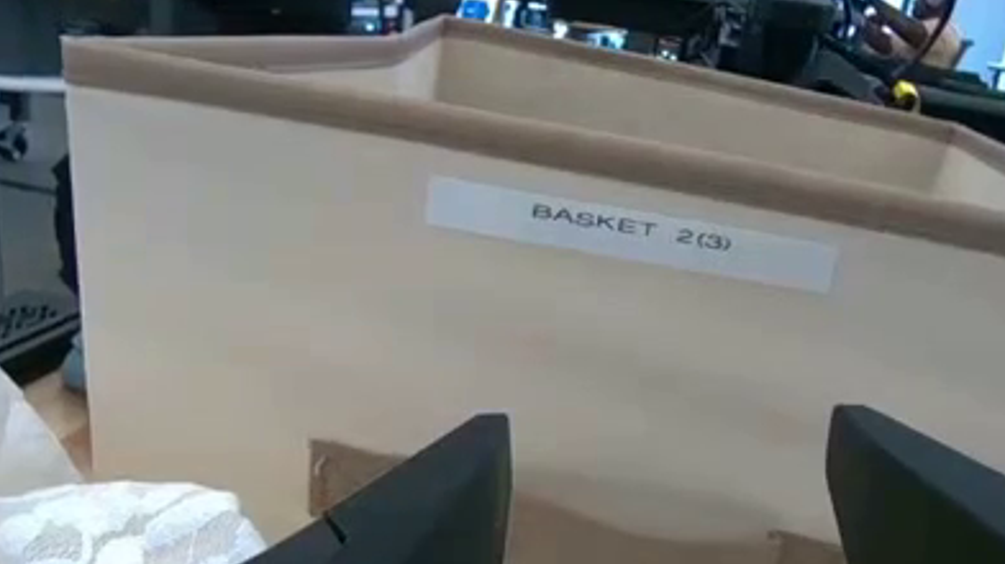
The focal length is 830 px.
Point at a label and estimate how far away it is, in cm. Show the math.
Location: (503, 214)
Endpoints: (428, 200), (833, 269)
Size in pixels = √((833 − 428)² + (269 − 200)²) = 411 px
True size ≈ 9.8 cm
Distance = focal length × true size ÷ size in pixels = 830 × 9.8 ÷ 411 = 19.8 cm
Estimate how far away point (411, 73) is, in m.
0.374
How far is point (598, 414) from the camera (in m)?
0.216
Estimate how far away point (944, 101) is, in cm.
115.1
